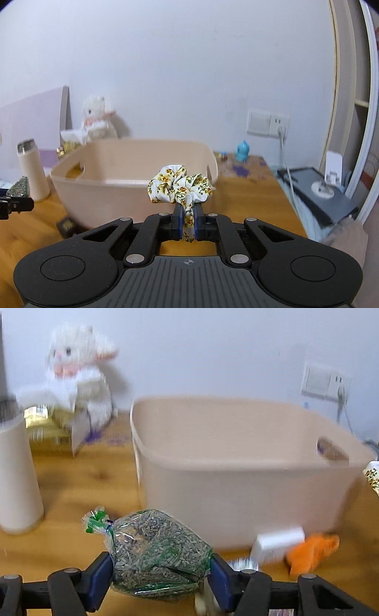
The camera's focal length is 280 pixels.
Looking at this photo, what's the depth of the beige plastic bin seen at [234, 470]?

around 213 millimetres

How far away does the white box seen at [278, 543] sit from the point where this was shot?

around 262 millimetres

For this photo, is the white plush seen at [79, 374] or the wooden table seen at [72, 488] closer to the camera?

the wooden table

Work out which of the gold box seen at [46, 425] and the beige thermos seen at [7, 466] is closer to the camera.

the beige thermos

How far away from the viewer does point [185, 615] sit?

around 211 millimetres

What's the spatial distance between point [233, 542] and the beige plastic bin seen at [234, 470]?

around 94 millimetres

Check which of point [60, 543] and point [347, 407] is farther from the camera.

point [347, 407]

